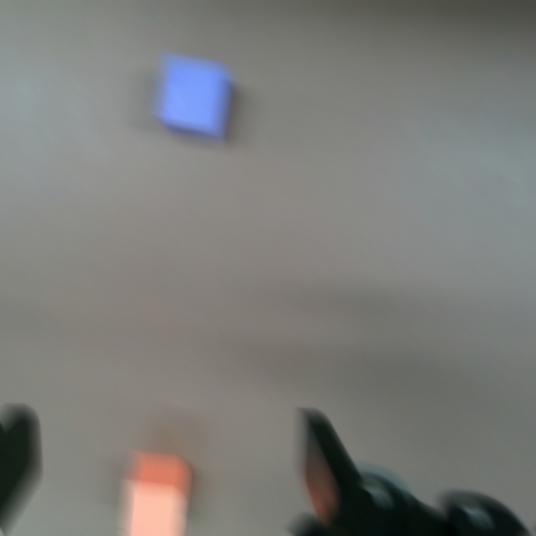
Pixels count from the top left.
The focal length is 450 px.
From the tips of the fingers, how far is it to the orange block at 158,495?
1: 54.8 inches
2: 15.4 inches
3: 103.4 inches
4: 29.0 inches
2
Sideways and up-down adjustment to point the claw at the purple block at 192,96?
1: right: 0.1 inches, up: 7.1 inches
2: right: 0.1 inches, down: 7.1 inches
1
